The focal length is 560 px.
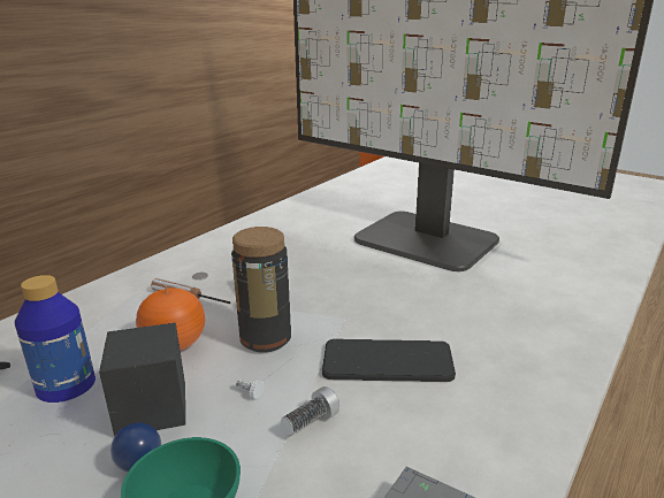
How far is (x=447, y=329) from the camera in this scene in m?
0.720

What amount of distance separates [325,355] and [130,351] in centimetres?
21.6

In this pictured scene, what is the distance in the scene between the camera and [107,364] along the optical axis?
532mm

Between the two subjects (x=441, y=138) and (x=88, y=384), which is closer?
(x=88, y=384)

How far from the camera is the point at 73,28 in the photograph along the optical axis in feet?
3.207

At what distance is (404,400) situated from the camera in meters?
0.595

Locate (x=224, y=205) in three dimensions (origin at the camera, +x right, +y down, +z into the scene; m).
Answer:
(-0.255, -0.105, 1.365)

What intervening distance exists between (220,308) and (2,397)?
0.265m

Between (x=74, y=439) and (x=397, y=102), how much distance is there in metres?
0.663

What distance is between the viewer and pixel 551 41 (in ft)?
2.437

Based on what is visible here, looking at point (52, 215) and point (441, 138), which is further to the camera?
point (52, 215)

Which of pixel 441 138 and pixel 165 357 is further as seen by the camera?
pixel 441 138

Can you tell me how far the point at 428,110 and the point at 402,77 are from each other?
6.9 centimetres

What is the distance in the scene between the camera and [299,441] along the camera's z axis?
0.545 meters

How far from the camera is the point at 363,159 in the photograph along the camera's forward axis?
185.1 cm

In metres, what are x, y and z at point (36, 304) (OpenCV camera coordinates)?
(-0.291, 0.055, 0.573)

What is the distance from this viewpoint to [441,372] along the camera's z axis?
0.625m
